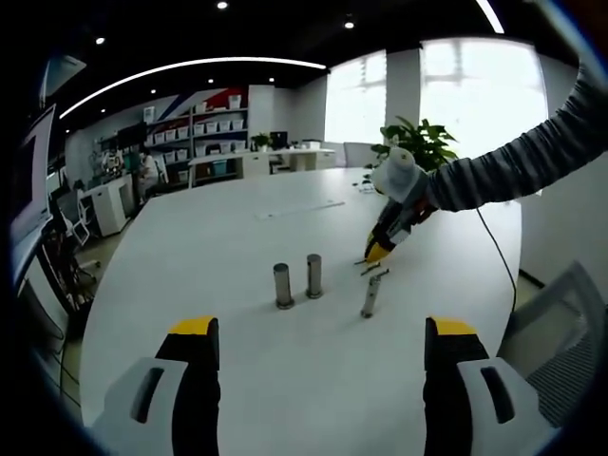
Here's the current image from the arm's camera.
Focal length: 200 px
depth from camera for point (x=255, y=302)
(in millimeters) Just the number.
=> 266
Compute the depth of point (x=389, y=206) in camera coordinates. (in millimeters) Just the number.
=> 336
Could you work out the distance between point (x=469, y=128) and point (x=389, y=206)? (in millimeters) Just the number.
=> 2564
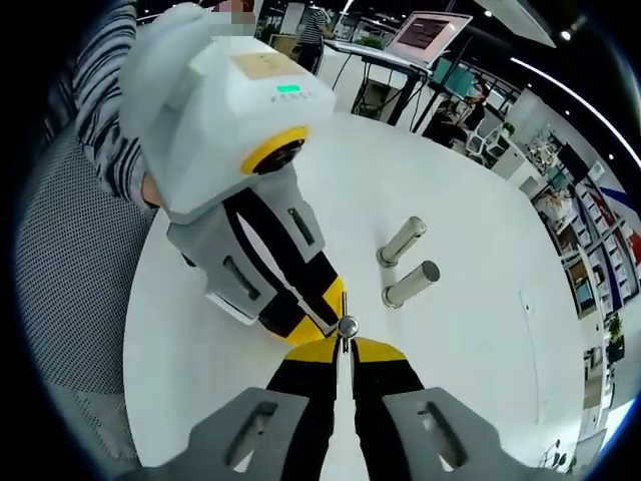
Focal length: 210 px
depth from camera for point (x=167, y=360)
(in millimeters) Just the number.
=> 116
Compute the depth of point (x=325, y=194) in camera coordinates. (in millimeters) Just the number.
=> 259
Could you work out the distance between point (x=190, y=274) and point (x=379, y=219)? (in millimeters) Just the number.
=> 221
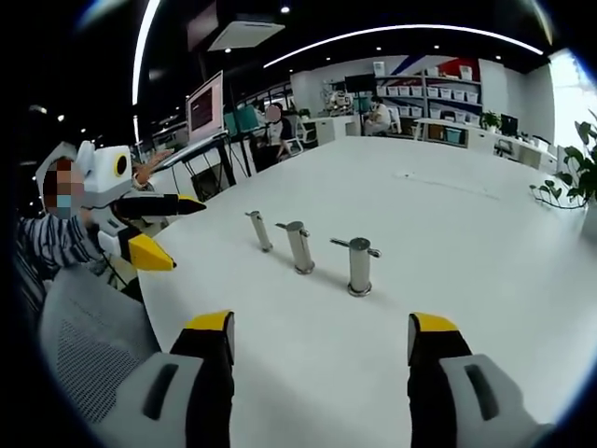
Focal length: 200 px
depth from camera for point (x=252, y=387)
(in millimeters) Just the number.
=> 126
Compute the depth of point (x=383, y=139) in camera coordinates. (in millimeters) Just the number.
=> 915
Could you work out the distance between point (x=378, y=135) and point (x=252, y=387)? (in millimeters) Just the number.
=> 4485
